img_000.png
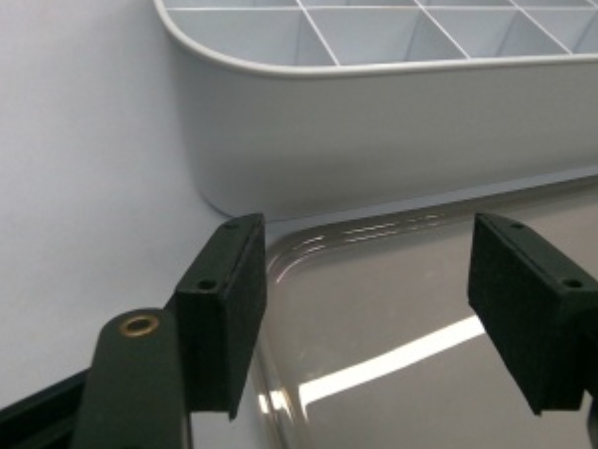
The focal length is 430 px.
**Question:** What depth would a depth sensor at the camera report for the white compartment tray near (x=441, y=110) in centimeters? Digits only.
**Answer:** 15.0

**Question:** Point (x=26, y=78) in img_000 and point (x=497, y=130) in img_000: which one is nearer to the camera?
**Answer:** point (x=497, y=130) in img_000

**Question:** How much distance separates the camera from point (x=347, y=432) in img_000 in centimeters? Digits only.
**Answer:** 13.6

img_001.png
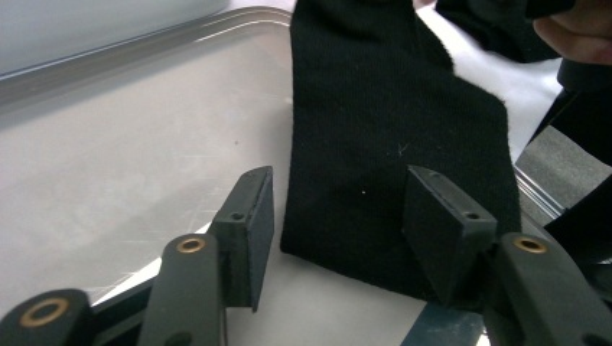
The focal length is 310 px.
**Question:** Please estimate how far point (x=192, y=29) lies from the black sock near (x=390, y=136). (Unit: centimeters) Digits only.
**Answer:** 12.0

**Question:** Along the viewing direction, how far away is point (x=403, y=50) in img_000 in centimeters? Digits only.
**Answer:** 21.8

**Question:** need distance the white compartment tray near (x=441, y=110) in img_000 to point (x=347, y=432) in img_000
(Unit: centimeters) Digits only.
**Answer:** 11.2

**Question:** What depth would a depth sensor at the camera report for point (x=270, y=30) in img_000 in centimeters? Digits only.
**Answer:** 19.0

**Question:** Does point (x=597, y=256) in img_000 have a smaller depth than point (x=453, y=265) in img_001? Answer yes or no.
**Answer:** No.

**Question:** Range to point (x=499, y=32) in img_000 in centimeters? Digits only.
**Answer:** 22.8

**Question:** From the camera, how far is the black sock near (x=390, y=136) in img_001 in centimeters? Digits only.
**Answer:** 12.2

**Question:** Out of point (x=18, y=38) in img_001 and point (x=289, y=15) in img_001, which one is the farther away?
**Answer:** point (x=289, y=15) in img_001

